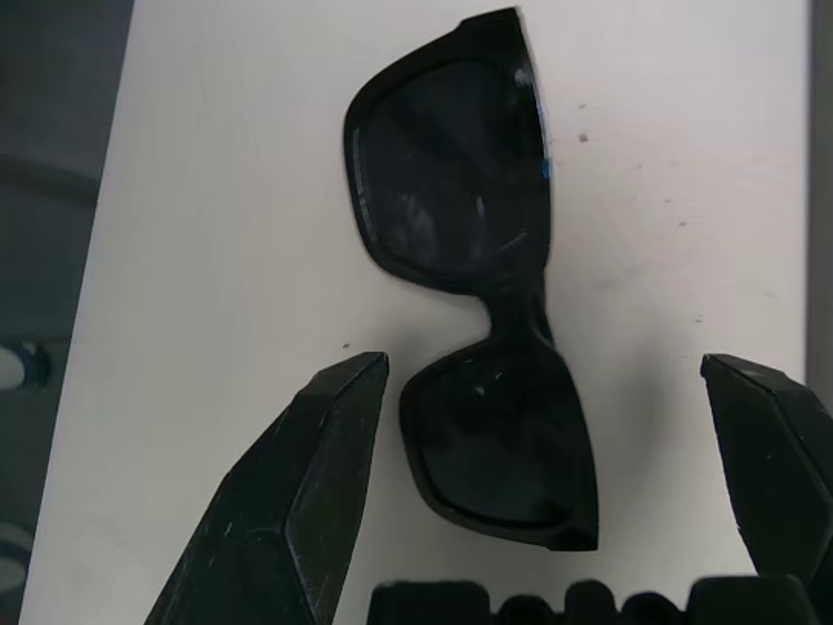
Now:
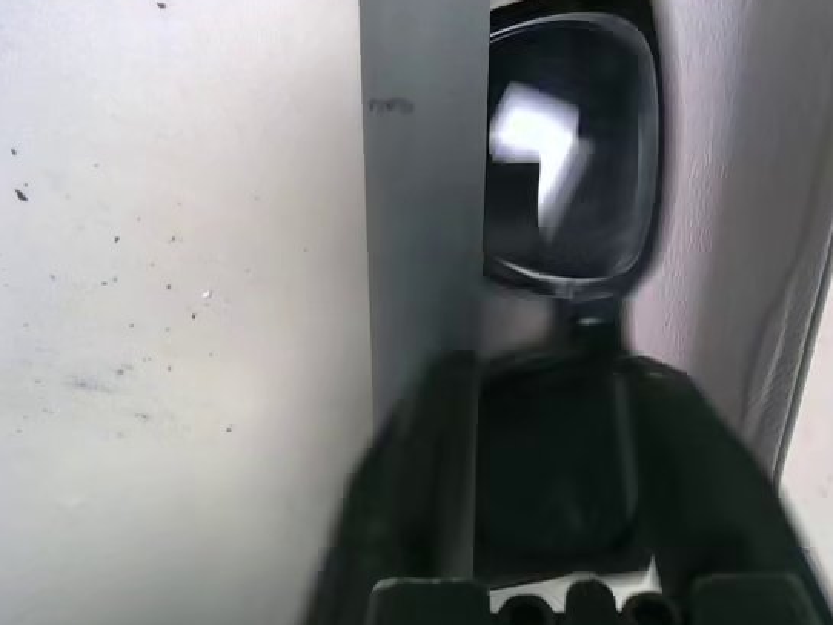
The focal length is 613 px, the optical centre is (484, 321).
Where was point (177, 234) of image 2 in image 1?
[685, 158]
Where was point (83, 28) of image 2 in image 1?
[643, 13]
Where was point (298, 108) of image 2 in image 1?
[772, 54]
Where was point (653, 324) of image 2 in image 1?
out of view
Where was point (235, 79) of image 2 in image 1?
[733, 36]
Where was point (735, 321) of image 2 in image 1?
out of view
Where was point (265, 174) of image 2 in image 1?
[746, 107]
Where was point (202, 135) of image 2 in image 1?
[707, 81]
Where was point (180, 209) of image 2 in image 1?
[689, 139]
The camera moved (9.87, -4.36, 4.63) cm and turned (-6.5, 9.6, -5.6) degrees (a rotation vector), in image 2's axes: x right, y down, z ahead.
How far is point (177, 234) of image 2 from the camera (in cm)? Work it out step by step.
Same point in image 1: (685, 158)
Lens distortion: small
Without the rotation = (685, 158) rotated by (6.5, -9.6, 5.6) degrees = (599, 105)
Disparity in x = 599 - 177 = 422 px
Pixels from centre = 599 - 484 = 115 px
Depth = (focal length * move right - pixels from centre * move ahead) / disparity = (613 * 9.87 - 115 * 4.63) / 422 = (6050.31 - 532.45) / 422 = 5517.86 / 422 = 13.1 cm
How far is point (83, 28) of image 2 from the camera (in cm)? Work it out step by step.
Same point in image 1: (643, 13)
Lens distortion: small
Without the rotation = (643, 13) rotated by (6.5, -9.6, 5.6) degrees = (577, -54)
Disparity in x = 577 - 83 = 494 px
Pixels from centre = 577 - 484 = 93 px
Depth = (focal length * move right - pixels from centre * move ahead) / disparity = (613 * 9.87 - 93 * 4.63) / 494 = (6050.31 - 430.59) / 494 = 5619.72 / 494 = 11.4 cm
